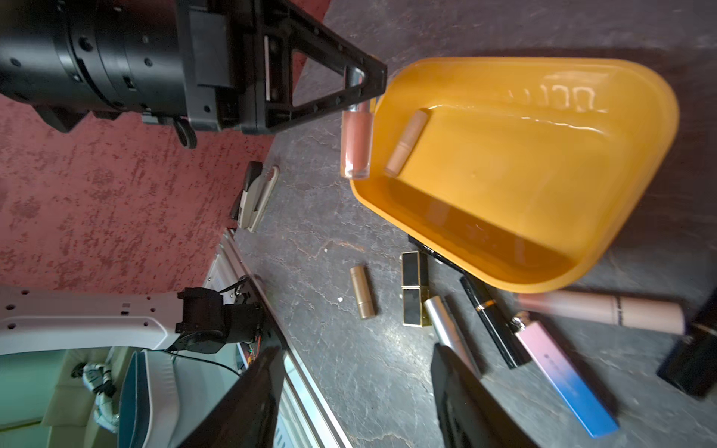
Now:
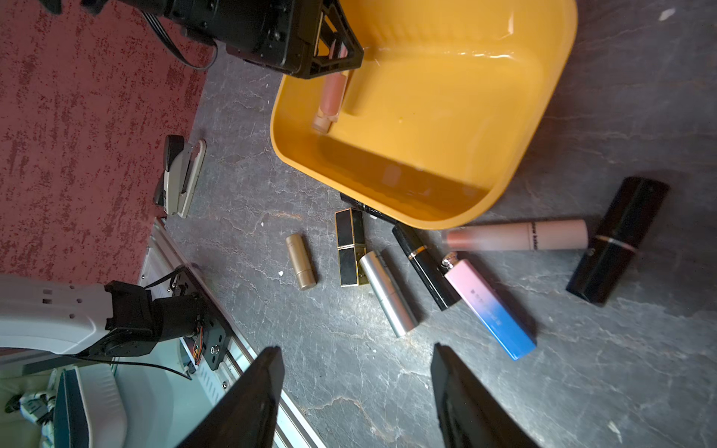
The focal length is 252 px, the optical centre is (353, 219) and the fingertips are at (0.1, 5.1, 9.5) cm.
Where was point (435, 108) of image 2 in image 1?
[510, 168]
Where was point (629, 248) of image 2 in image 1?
out of view
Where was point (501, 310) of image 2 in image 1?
[578, 381]
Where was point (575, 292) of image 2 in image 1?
[667, 378]
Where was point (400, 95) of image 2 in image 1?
[473, 152]
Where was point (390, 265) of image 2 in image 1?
[454, 312]
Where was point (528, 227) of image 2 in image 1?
[612, 301]
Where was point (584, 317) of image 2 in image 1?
[677, 407]
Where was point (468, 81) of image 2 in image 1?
[547, 147]
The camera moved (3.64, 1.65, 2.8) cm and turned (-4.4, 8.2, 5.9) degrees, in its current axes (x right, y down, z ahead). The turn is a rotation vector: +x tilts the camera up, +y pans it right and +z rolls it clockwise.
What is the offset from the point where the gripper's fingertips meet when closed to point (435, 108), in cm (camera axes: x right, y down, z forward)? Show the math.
Same point in image 1: (510, 168)
Lens distortion: small, but non-square pixels can throw off triangulation
Depth: about 23.9 cm
Right of the camera: about 7.8 cm
Down from the camera: about -9.8 cm
From the fingertips = (right, down, depth) - fingertips = (7.8, -9.8, 23.9) - (0.1, 5.1, 9.5) = (7.7, -14.9, 14.4) cm
If I closed now, would that point be between the fingertips? no
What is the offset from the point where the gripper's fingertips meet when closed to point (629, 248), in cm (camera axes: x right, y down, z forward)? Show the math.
Same point in image 1: out of view, so can't triangulate
Depth: about 15.2 cm
Right of the camera: about 16.8 cm
Down from the camera: about 1.7 cm
From the fingertips = (right, down, depth) - fingertips = (16.8, 1.7, 15.2) - (0.1, 5.1, 9.5) = (16.7, -3.4, 5.7) cm
If I closed now, would that point be between the fingertips? no
